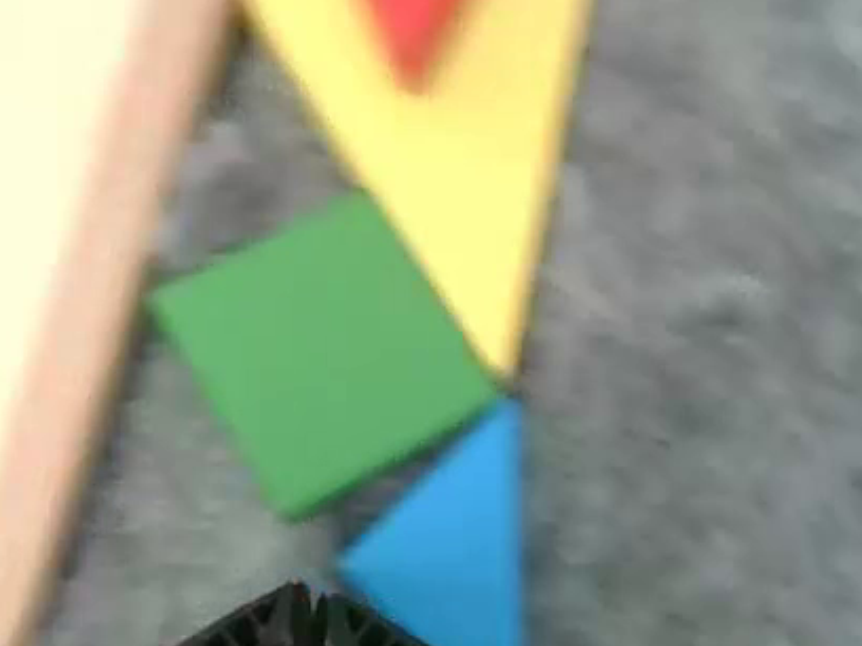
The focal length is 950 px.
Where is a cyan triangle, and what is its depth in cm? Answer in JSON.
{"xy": [448, 560], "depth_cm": 12.9}
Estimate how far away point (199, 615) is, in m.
0.135
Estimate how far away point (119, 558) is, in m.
0.135
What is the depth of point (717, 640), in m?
0.139
